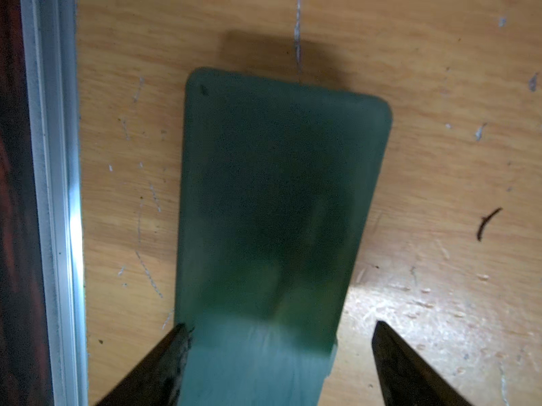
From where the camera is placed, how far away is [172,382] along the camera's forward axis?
82 mm

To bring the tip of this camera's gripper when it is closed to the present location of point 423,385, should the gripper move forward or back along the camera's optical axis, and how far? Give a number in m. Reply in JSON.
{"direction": "back", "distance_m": 0.033}

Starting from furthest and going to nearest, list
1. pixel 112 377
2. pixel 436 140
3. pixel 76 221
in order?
pixel 112 377
pixel 76 221
pixel 436 140

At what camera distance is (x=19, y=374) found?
0.649 feet

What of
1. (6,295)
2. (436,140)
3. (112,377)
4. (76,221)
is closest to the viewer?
(436,140)

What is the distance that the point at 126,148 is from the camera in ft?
0.375

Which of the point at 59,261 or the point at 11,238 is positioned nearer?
the point at 59,261

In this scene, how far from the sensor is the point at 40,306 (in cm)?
17.8

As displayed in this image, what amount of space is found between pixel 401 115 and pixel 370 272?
0.224 ft

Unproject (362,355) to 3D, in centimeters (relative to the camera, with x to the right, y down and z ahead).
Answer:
(4.9, 7.7, 12.1)

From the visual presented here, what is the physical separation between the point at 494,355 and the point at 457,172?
91mm

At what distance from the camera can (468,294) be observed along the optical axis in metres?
0.107

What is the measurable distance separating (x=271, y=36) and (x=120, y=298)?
15.2cm

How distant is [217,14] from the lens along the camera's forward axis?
0.096 metres

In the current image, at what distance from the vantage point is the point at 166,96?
0.106m

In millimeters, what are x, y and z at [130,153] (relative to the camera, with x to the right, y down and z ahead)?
(-69, -23, 114)

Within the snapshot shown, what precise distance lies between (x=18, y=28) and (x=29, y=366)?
237 mm

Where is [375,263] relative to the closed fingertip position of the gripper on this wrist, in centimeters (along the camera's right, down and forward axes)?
(4.9, -2.4, 1.4)

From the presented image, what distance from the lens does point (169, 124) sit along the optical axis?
0.357 ft

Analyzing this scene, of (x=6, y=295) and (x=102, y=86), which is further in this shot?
(x=6, y=295)

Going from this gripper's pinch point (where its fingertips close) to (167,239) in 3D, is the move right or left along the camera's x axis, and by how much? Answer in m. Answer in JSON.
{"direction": "left", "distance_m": 0.056}

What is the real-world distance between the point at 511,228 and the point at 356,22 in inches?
4.19

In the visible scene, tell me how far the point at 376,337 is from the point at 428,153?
0.245 ft

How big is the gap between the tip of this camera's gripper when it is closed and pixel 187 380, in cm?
5.8

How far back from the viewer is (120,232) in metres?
0.125

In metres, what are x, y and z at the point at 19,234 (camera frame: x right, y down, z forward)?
(-0.179, 0.021, 0.165)

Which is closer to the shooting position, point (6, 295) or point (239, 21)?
point (239, 21)
